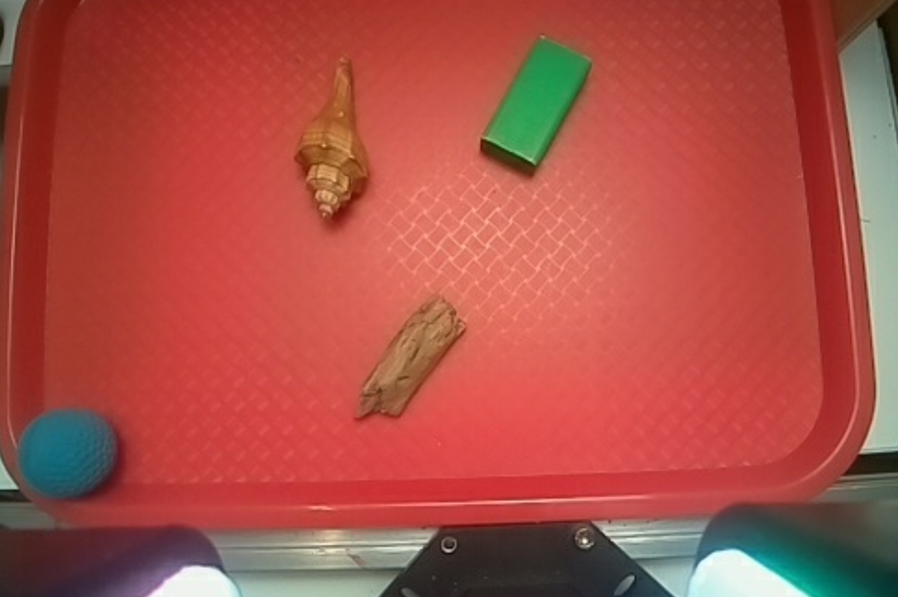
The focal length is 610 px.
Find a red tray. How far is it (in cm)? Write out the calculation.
Pixel: (817, 162)
Edge pixels: (0, 234), (857, 199)
Size in pixels = sqrt((857 - 0)**2 + (234 - 199)**2) = 858 px
True size ~ 42.0 cm
Distance from the camera = focal length * true size / size in pixels = 610 * 42.0 / 858 = 29.9 cm
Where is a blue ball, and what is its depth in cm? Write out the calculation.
Pixel: (69, 451)
Edge pixels: (19, 455), (117, 455)
Size in pixels = 117 - 19 = 98 px
True size ~ 4.4 cm
Distance from the camera = focal length * true size / size in pixels = 610 * 4.4 / 98 = 27.4 cm
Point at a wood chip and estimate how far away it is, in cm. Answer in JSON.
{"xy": [409, 360], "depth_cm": 27.9}
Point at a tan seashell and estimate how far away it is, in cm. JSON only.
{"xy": [331, 165], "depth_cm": 27.5}
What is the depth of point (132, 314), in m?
0.30
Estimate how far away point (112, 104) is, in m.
0.31
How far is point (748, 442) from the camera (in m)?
0.28
